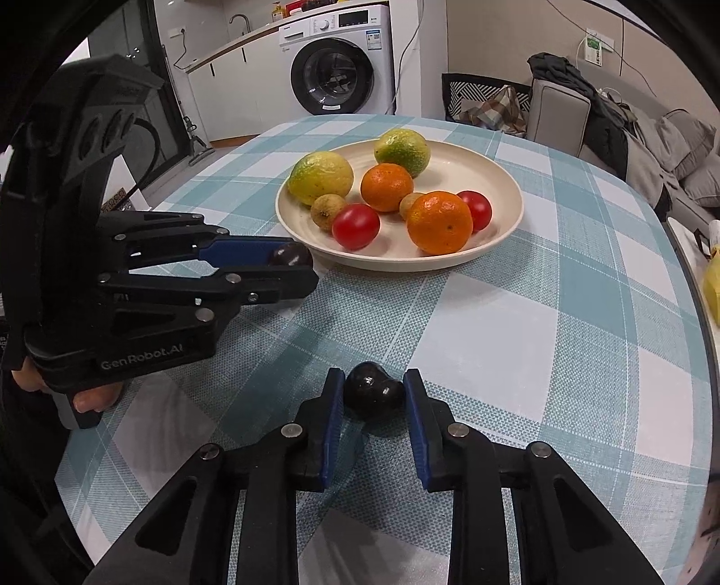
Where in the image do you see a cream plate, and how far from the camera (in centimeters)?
[494,181], 20.8 centimeters

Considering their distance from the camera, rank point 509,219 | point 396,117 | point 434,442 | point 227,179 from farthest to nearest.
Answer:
point 396,117
point 227,179
point 509,219
point 434,442

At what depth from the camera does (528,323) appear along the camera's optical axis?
14.5cm

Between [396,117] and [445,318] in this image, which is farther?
[396,117]

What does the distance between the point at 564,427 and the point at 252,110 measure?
82.30 inches

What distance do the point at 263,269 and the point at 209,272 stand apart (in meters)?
0.109

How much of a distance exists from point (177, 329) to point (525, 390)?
0.155 meters

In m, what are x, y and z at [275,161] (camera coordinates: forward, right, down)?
(0.314, -0.132, -0.203)

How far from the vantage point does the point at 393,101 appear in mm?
1019

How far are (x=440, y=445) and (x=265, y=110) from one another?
1.966 meters

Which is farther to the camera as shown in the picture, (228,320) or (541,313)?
(541,313)

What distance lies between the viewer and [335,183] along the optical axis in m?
0.193

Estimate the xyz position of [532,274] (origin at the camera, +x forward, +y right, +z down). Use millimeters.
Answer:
(167, 110, -26)

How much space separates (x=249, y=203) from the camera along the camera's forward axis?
9.93 inches

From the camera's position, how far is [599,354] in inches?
4.98

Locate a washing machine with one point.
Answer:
(335, 67)

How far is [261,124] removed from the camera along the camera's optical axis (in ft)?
4.686

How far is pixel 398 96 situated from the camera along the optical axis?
0.994m

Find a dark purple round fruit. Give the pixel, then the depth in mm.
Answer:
(290, 254), 145 mm

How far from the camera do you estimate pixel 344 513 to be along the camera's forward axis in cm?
9.7
